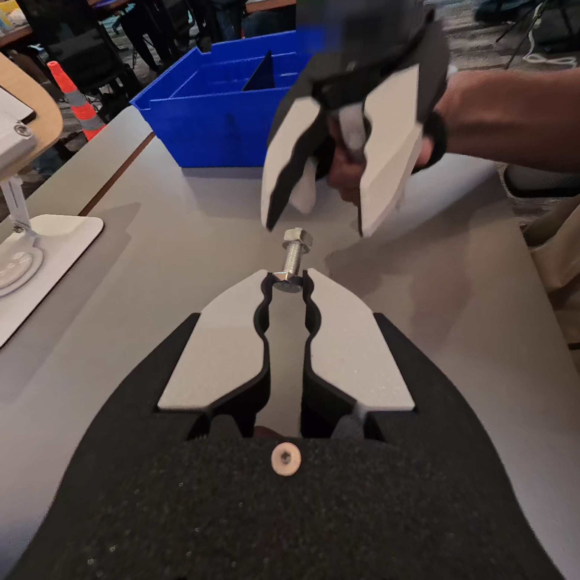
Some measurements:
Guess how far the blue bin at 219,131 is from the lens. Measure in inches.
about 13 in
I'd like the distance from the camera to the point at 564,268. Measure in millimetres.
about 219 mm
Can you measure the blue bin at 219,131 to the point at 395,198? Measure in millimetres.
about 319 mm
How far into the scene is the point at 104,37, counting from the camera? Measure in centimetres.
about 198 cm
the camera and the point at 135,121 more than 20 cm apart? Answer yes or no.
yes
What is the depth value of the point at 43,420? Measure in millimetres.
about 220 mm
